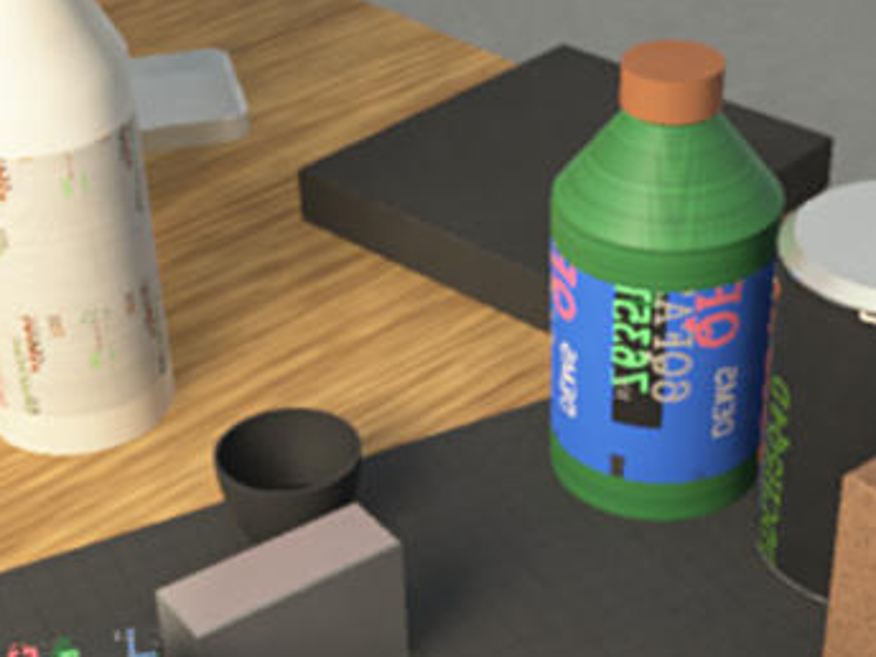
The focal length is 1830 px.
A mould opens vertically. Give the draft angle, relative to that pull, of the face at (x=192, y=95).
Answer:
90°
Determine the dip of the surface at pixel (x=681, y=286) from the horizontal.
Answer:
89°
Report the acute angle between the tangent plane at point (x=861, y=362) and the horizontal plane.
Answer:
90°
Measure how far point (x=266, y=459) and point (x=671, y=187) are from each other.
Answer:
15.7 cm
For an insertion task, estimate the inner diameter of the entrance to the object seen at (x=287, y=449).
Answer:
4.3 cm
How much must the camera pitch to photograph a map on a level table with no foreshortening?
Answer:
58°
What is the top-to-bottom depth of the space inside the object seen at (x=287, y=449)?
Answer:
2.5 cm
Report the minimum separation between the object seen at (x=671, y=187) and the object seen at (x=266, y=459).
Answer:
6.5 cm
